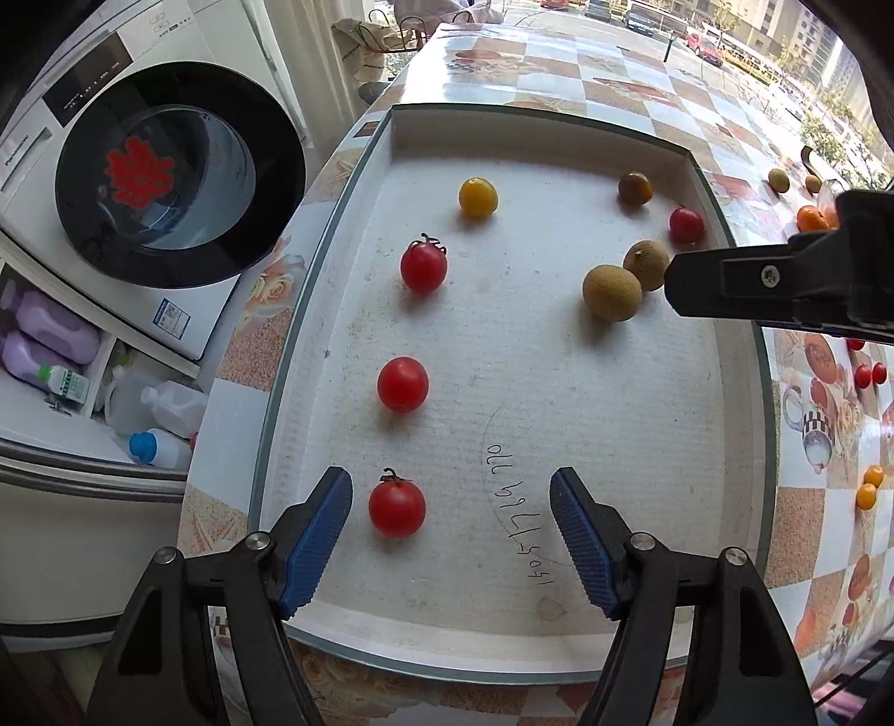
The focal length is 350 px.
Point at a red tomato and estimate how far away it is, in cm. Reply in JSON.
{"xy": [396, 507], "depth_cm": 11.7}
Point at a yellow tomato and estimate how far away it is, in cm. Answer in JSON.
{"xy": [478, 197], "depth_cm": 16.0}
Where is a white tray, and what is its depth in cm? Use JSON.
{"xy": [330, 235], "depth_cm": 14.3}
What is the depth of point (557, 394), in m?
0.143
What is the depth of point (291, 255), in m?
0.183
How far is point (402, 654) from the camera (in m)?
0.098
